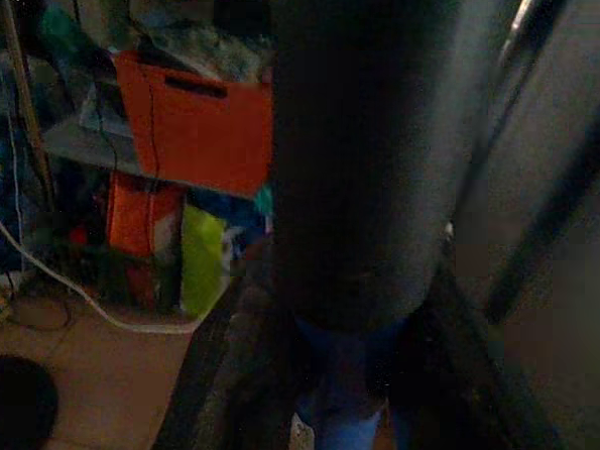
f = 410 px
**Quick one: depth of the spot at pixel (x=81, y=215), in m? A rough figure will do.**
0.97 metres

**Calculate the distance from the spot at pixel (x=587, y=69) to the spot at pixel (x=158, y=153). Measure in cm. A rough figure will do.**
64 centimetres

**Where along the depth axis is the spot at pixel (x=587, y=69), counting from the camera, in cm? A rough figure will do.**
49 centimetres

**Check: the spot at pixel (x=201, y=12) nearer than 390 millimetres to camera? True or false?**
false

